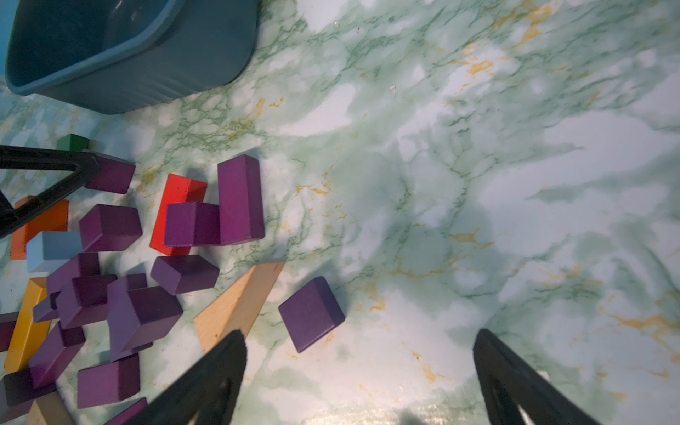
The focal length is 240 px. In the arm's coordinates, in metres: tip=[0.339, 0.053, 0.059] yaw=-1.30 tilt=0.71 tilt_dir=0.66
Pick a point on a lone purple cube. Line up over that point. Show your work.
Lone purple cube: at (311, 318)
Going straight down, the gripper lands at: (381, 314)
Offset right in the image ≈ -0.039 m
Offset up in the image ≈ -0.003 m
Image right, in the arm's axes = (cos(yaw), sin(yaw)) = (cos(-1.30), sin(-1.30)) = (0.267, -0.964)
Image up, in the arm's axes = (-sin(yaw), cos(yaw)) = (0.964, 0.267)
Move = offset right × image right + offset up × image up = -0.039 × (0.267, -0.964) + (-0.003) × (0.964, 0.267) = (-0.013, 0.037) m
Target = tip + move = (0.339, 0.053) + (-0.013, 0.037) = (0.326, 0.090) m
Distance to move = √((-0.013)² + 0.037²) = 0.039 m
Lined up to begin with (within 0.02 m)? 0.039 ≥ 0.02, so no
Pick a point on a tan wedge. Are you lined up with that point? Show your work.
Tan wedge: at (239, 305)
Going straight down, the gripper lands at: (381, 314)
Offset right in the image ≈ -0.083 m
Offset up in the image ≈ 0.003 m
Image right, in the arm's axes = (cos(yaw), sin(yaw)) = (cos(-1.30), sin(-1.30)) = (0.267, -0.964)
Image up, in the arm's axes = (-sin(yaw), cos(yaw)) = (0.964, 0.267)
Move = offset right × image right + offset up × image up = -0.083 × (0.267, -0.964) + 0.003 × (0.964, 0.267) = (-0.019, 0.081) m
Target = tip + move = (0.339, 0.053) + (-0.019, 0.081) = (0.320, 0.134) m
Distance to move = √((-0.019)² + 0.081²) = 0.083 m
Lined up (within 0.02 m)? 0.083 ≥ 0.02, so no
